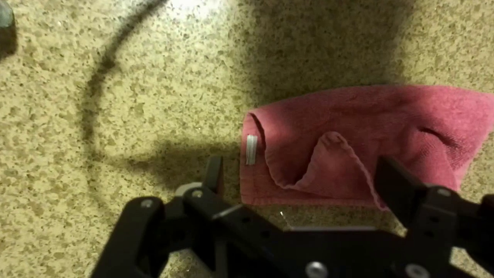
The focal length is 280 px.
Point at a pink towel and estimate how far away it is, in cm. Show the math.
Location: (323, 132)
Edge pixels: (241, 145), (479, 147)
Span in the image = √((479 - 241)² + (147 - 145)²) = 238 px
Actual span ≈ 24.6 cm
Depth = focal length · actual span / span in the image = 280 · 24.6 / 238 = 28.9 cm
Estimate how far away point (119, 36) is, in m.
0.232
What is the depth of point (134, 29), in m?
0.233
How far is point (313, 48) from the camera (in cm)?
26.4
